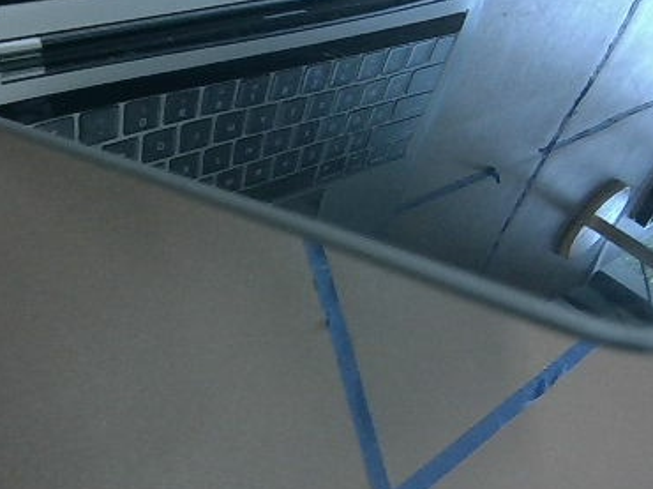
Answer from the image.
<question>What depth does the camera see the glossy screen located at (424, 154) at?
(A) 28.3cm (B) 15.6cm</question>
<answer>B</answer>
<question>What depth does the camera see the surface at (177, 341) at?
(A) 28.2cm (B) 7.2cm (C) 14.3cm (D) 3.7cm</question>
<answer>A</answer>
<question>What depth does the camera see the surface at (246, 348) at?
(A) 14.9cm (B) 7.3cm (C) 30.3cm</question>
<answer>C</answer>
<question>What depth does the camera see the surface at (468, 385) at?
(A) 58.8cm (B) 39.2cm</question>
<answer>B</answer>
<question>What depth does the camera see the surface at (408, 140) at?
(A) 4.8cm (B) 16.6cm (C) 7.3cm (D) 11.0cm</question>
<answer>B</answer>
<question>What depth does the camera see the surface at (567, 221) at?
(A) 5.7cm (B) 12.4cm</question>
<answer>B</answer>
